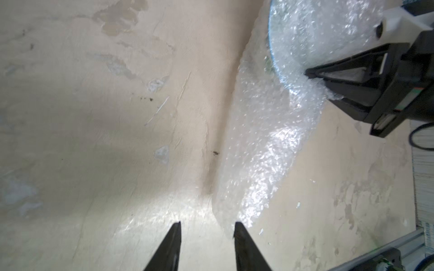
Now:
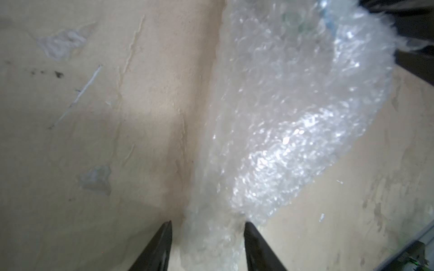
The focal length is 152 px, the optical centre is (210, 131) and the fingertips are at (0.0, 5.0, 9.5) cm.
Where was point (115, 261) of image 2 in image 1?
[166, 202]
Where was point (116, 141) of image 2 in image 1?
[173, 134]
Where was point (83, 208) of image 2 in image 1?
[155, 168]
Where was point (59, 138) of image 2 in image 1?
[148, 130]
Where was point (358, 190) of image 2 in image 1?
[328, 190]
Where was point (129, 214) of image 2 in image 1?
[176, 176]
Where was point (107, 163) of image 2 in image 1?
[168, 146]
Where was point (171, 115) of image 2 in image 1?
[200, 123]
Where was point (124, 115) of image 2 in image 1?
[177, 121]
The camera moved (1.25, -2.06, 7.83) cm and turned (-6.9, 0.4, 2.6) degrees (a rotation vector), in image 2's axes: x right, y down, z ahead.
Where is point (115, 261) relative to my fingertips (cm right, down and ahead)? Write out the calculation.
Match in image 1: (166, 202)
Lens distortion: small
With the camera's turn undone = (166, 202) rotated by (6.9, -0.4, -2.6) degrees = (170, 183)
Parallax in y = 183 − 261 = -78 px
Pixels from centre = 183 − 131 = 52 px
Depth = (focal length × move down − pixels from centre × move ahead) / parallax = (152 × (-2.06) − 52 × 7.83) / (-78) = (-313.12 − 407.16) / (-78) = -720.28 / (-78) = 9.2 cm
Right of the camera ≈ -5.8 cm
Down from the camera ≈ 7.4 cm
From the fingertips = (right, down, depth) − fingertips = (-5.8, 7.4, 9.2) − (0.0, 5.0, 9.5) = (-5.8, 2.4, -0.3) cm
Is that point where the fingertips would close? no
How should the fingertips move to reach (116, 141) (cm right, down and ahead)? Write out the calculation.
Match in image 1: (173, 134)
Lens distortion: small
With the camera's turn undone = (173, 134) rotated by (6.9, -0.4, -2.6) degrees = (171, 117)
Parallax in x = 171 − 116 = 55 px
Pixels from centre = 171 − 210 = -39 px
Depth = (focal length × move right − pixels from centre × move ahead) / parallax = (152 × 1.25 − (-39) × 7.83) / 55 = (190 − (-305.37)) / 55 = 495.37 / 55 = 9.0 cm
Right of the camera = (x − centre x) × depth / focal length = (116 − 210) × 9.0 / 152 = -5.6 cm
Down from the camera = (y − centre y) × depth / focal length = (141 − 131) × 9.0 / 152 = 0.6 cm
From the fingertips = (right, down, depth) − fingertips = (-5.6, 0.6, 9.0) − (0.0, 5.0, 9.5) = (-5.6, -4.4, -0.5) cm
Is that point where the fingertips would close? no
